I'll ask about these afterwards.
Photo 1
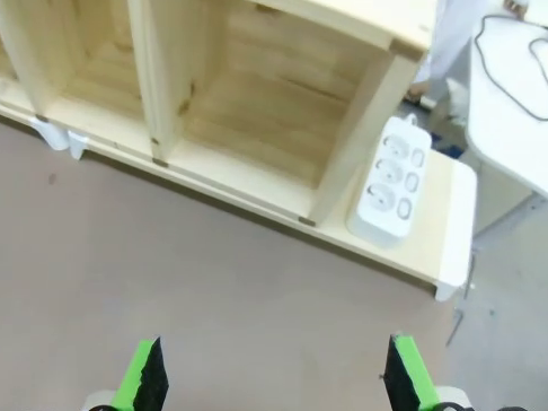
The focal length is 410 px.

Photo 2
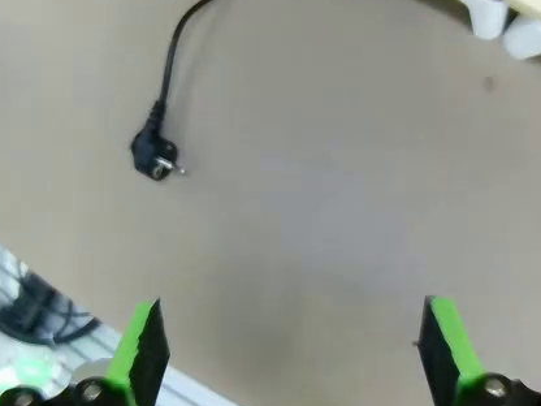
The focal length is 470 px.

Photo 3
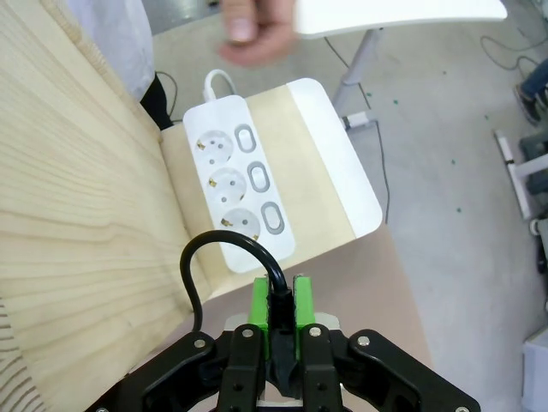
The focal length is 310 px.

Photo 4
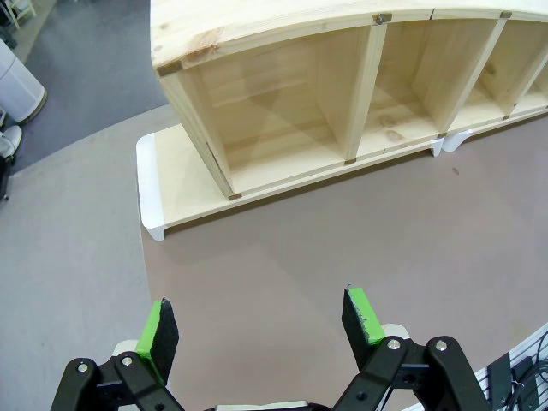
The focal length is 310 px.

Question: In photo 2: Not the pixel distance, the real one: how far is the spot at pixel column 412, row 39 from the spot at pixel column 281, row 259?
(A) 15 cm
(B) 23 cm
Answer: B

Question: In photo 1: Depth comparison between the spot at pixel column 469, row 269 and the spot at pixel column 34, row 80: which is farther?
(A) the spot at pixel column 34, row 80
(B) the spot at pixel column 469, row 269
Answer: B

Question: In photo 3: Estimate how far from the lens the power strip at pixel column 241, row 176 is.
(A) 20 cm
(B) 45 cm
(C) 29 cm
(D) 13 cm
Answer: C

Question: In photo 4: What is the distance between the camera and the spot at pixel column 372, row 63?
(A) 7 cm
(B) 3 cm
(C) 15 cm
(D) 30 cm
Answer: D

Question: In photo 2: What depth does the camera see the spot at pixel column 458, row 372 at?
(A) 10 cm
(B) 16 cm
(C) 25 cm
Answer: A

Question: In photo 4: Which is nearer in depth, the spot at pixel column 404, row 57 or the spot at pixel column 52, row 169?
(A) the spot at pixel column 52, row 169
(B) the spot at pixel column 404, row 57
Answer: B

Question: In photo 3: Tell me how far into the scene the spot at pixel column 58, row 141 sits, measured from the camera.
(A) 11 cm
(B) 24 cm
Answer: A

